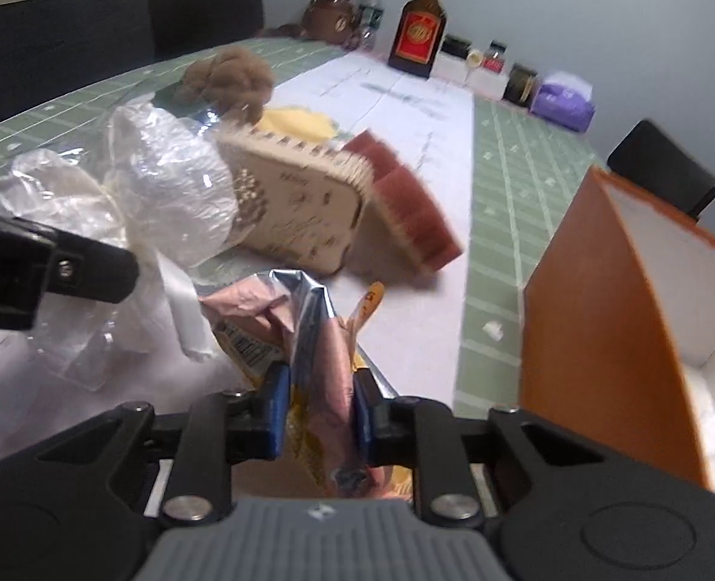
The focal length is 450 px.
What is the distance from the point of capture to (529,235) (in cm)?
44.2

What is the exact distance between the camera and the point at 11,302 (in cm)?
7.5

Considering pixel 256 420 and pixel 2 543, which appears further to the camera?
pixel 256 420

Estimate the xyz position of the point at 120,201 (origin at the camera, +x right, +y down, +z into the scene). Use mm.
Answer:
(-82, -31, 142)

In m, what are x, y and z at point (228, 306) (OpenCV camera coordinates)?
(-0.039, 0.005, 0.137)

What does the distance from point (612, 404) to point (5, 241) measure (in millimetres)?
202

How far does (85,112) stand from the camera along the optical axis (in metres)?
0.404

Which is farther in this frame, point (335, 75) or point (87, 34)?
point (335, 75)

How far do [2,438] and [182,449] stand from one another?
6.12 inches

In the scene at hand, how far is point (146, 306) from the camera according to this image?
156 millimetres

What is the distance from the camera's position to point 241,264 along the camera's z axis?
0.287m

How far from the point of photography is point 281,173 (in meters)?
0.260

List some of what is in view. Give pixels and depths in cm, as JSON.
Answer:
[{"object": "pale wooden comb-like board", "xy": [293, 205], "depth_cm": 27.0}, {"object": "orange box", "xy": [628, 309], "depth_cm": 17.3}]

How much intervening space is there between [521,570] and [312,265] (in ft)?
0.849

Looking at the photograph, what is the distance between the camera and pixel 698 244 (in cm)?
28.7

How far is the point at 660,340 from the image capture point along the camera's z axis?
0.139 meters

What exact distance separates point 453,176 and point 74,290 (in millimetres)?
457

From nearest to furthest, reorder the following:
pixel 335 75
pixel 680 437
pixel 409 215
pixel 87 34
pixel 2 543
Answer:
pixel 2 543 < pixel 680 437 < pixel 409 215 < pixel 87 34 < pixel 335 75
